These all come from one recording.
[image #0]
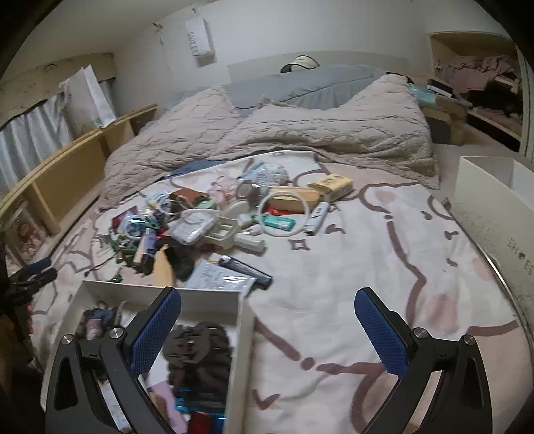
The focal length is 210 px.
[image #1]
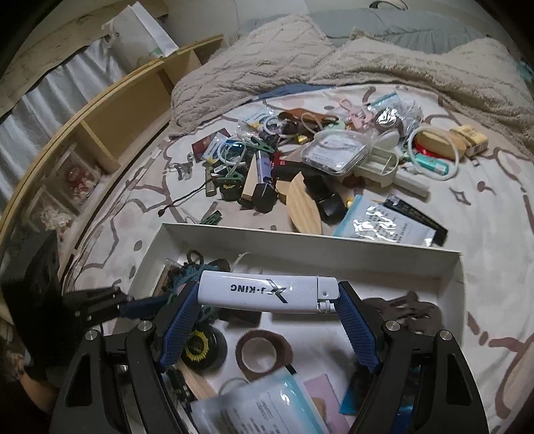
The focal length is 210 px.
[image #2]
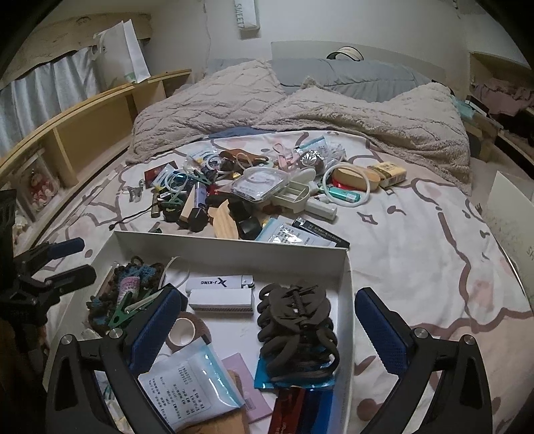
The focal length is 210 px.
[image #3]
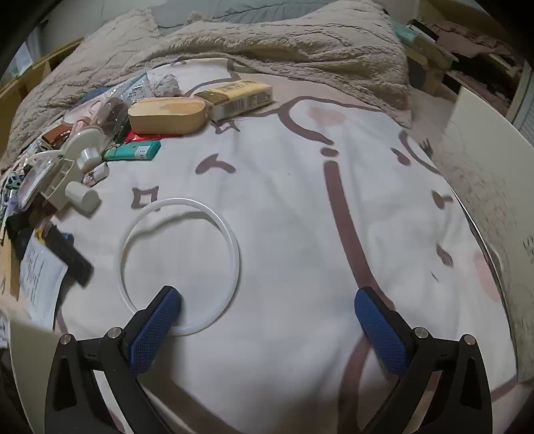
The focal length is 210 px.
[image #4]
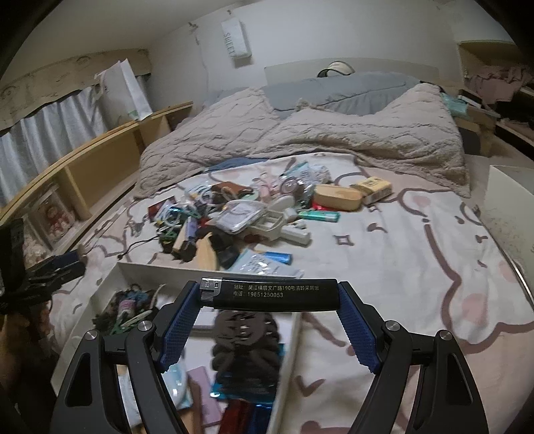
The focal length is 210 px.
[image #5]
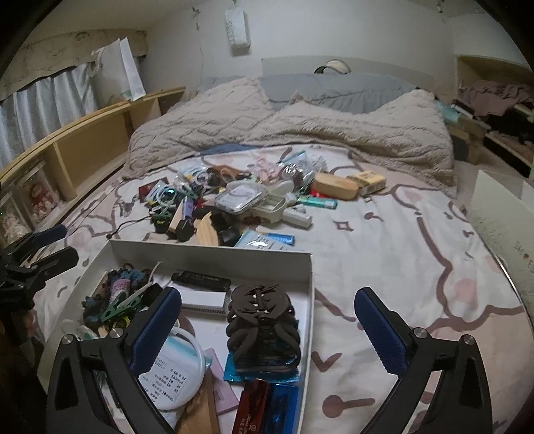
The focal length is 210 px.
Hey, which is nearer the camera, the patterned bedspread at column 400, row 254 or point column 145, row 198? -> Looks like the patterned bedspread at column 400, row 254.
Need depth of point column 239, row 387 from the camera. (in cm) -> Maybe 14.4 centimetres.
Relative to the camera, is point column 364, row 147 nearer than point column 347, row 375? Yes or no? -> No
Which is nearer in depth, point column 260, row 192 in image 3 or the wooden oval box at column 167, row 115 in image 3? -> Point column 260, row 192 in image 3 is closer.
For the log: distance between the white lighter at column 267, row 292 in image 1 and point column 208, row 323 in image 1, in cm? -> Roughly 11.3 centimetres in a straight line.
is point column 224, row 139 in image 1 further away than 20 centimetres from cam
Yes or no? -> Yes
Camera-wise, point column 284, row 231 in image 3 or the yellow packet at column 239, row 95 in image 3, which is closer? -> Point column 284, row 231 in image 3 is closest.
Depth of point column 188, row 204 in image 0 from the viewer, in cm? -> 38.9 centimetres.
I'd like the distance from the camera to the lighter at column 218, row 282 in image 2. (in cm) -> The depth is 21.3 centimetres.
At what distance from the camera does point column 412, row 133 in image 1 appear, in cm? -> 21.0 centimetres from the camera.
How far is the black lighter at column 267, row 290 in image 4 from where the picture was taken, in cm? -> Roughly 10.5 centimetres.
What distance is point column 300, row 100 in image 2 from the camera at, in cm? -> Maybe 59.9 centimetres.
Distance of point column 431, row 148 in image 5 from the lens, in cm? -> The depth is 36.2 centimetres.
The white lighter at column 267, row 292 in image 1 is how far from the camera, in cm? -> 10.5 centimetres from the camera.
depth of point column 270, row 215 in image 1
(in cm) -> Roughly 25.8 centimetres from the viewpoint.
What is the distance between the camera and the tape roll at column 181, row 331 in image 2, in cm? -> I'd estimate 16.0 centimetres.
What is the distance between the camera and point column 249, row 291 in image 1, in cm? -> Point column 249, row 291 in image 1 sits about 10.6 centimetres away.
